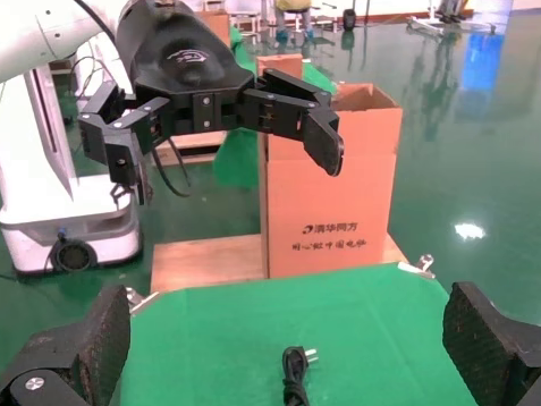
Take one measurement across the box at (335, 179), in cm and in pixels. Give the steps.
Physical size ≈ 37.9 cm
Opposite edges: (260, 182), (392, 178)
Size in pixels = sqrt((392 - 260)^2 + (182 - 178)^2) = 132 px
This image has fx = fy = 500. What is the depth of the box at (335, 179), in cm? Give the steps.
Depth = focal length * physical size / size in pixels = 500 * 37.9 / 132 = 143.6 cm
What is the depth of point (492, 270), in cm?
194.6
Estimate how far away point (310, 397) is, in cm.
73.2
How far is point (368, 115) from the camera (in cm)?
127.8
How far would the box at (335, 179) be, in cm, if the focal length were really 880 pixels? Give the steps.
Depth = focal length * physical size / size in pixels = 880 * 37.9 / 132 = 252.7 cm
